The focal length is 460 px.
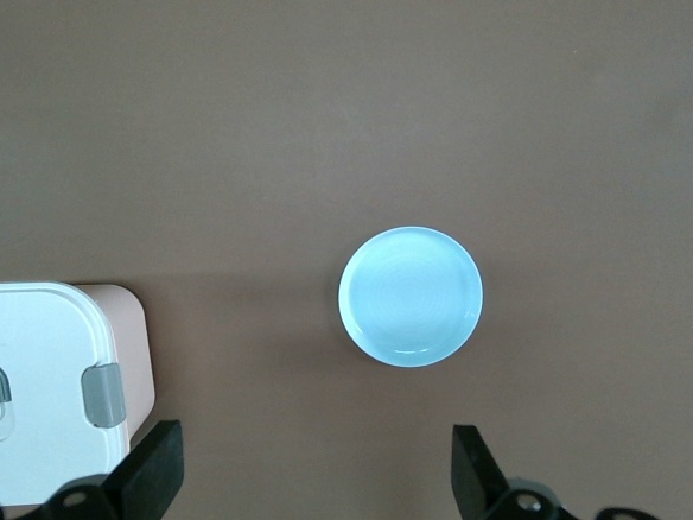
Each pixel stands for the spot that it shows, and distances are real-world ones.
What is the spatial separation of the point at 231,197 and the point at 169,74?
17.0 cm

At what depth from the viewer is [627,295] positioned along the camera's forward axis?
601 millimetres

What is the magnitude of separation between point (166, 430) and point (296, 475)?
563 mm

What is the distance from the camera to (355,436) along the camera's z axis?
2.081ft

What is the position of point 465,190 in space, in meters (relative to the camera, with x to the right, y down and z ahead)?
(0.153, -0.089, 0.588)

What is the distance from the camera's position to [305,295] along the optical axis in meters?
0.61

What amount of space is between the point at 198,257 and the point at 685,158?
63.9 cm

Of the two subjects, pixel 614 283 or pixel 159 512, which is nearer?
pixel 159 512

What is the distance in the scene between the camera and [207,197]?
1.953 ft

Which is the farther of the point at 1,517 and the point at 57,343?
the point at 57,343

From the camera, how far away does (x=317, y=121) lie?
1.905 ft

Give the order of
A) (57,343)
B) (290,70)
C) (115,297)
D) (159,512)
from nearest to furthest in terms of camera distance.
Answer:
(159,512), (57,343), (115,297), (290,70)

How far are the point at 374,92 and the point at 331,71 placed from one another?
0.192 ft

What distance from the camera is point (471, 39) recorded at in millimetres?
564

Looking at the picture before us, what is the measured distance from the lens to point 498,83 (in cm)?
57.0

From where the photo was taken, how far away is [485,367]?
0.62 metres

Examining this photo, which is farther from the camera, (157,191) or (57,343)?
(157,191)

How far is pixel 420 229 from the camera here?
0.58 metres

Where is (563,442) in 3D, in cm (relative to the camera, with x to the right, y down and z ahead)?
(30.2, 25.5, 62.9)

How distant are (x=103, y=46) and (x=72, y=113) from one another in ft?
0.30

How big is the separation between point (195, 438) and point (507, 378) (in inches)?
17.37

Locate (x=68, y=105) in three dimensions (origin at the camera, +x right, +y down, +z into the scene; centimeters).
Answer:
(-35.2, -19.6, 58.4)

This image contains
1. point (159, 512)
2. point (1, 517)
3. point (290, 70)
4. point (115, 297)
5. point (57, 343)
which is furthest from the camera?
point (290, 70)
